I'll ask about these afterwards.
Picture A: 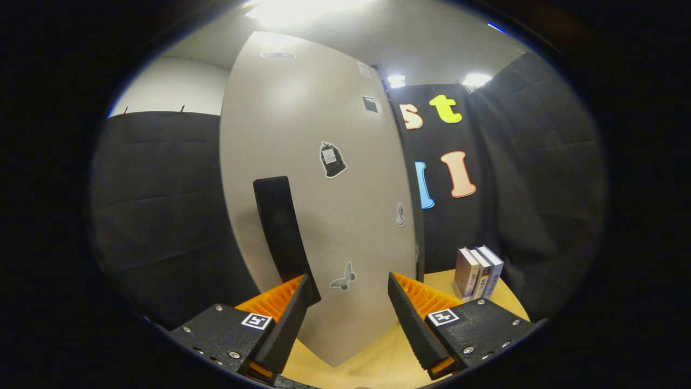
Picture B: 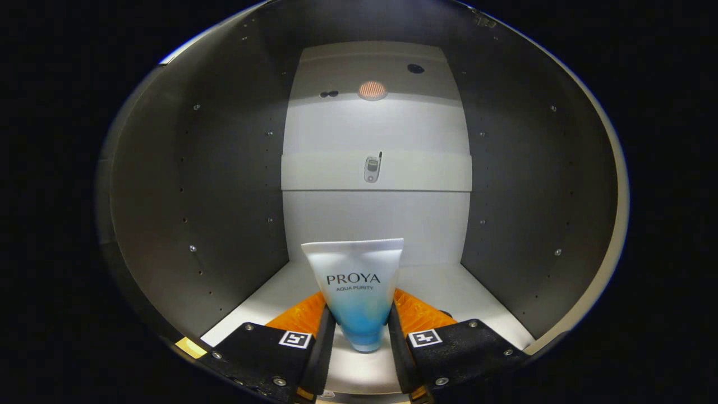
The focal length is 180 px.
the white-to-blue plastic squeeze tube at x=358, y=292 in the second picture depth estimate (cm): 9.2
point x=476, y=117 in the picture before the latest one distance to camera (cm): 81.1
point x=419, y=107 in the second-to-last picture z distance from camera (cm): 93.9
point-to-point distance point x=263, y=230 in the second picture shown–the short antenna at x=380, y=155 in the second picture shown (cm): 23.0
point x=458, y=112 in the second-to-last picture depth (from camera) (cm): 85.8
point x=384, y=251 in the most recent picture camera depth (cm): 8.9
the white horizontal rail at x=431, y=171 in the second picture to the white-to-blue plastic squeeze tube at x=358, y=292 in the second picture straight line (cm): 25.6
